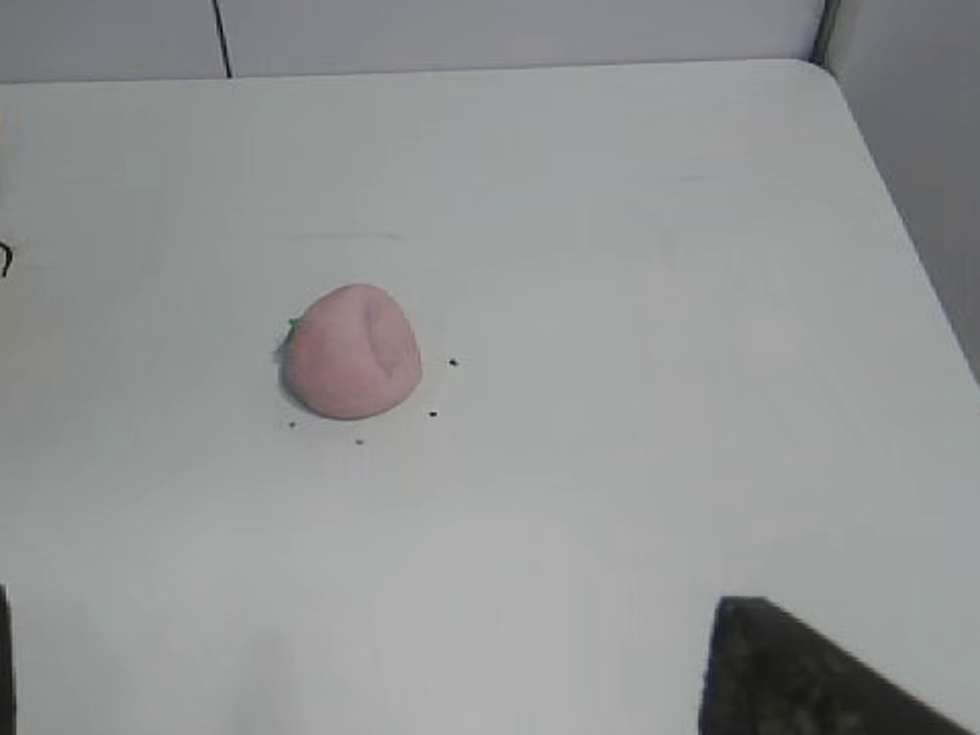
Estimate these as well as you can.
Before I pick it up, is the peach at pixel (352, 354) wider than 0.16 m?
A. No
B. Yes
A
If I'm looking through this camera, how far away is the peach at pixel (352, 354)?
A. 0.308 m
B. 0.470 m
B
